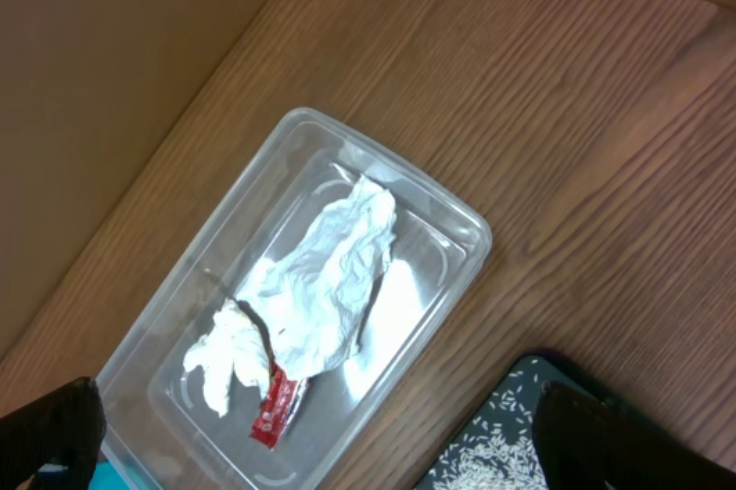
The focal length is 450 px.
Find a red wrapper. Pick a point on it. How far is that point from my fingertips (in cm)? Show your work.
Where the fingertips would meet: pixel (315, 403), depth ≈ 9.5 cm
Red wrapper: pixel (282, 402), depth ≈ 38.8 cm
Forward = object depth - fingertip depth = 38.8 - 9.5 = 29.3 cm
Right of the fingertips ≈ -2.9 cm
Down from the fingertips ≈ 10.6 cm
Distance = √(forward² + right² + down²) = √(29.3² + (-2.9)² + 10.6²) = 31.3 cm
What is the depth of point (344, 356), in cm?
38.6
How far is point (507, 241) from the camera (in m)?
0.386
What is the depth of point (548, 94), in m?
0.395
